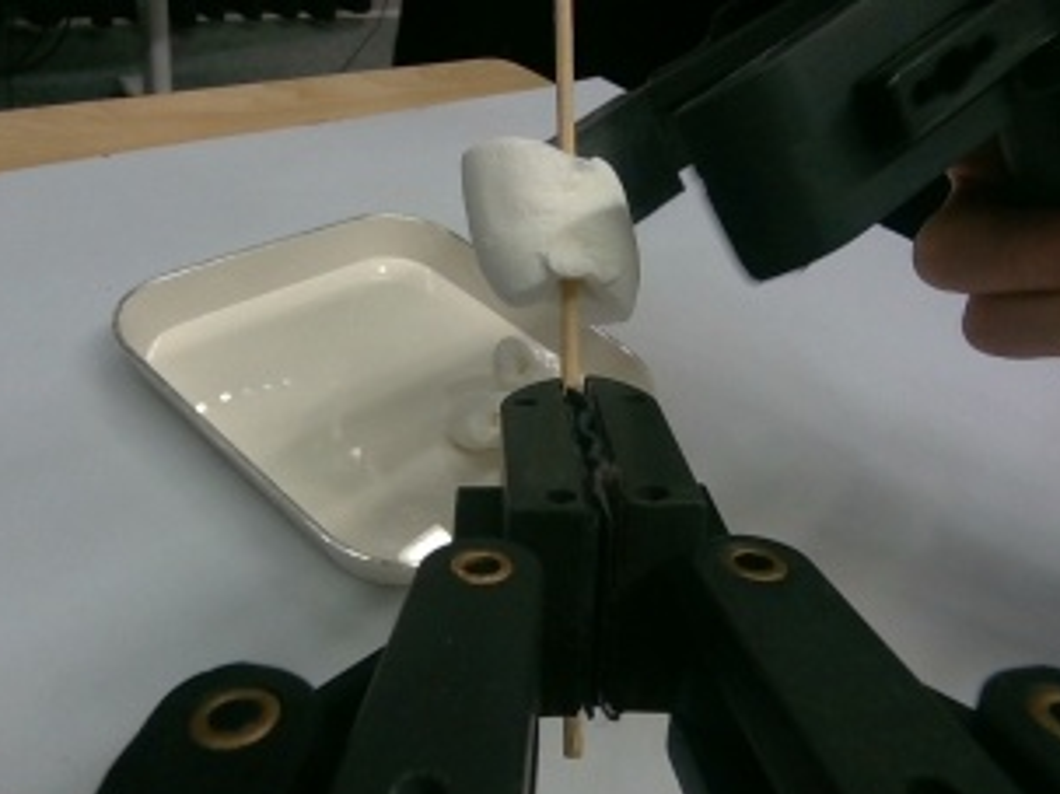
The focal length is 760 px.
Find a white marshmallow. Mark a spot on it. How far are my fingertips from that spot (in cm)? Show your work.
Where the fingertips would meet: at (565, 470), depth: about 11.4 cm
White marshmallow: at (547, 225), depth: about 14.0 cm
Forward = object depth - fingertip depth = 14.0 - 11.4 = 2.6 cm
Right of the fingertips: about -0.1 cm
Down from the fingertips: about -4.3 cm
Total distance = sqrt(forward^2 + right^2 + down^2) = sqrt(2.6^2 + (-0.1)^2 + (-4.3)^2) = 5.0 cm
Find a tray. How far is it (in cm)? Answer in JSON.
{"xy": [218, 299], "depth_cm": 28.2}
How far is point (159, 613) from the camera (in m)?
0.195
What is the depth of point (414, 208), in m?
0.380
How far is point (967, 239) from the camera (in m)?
0.174
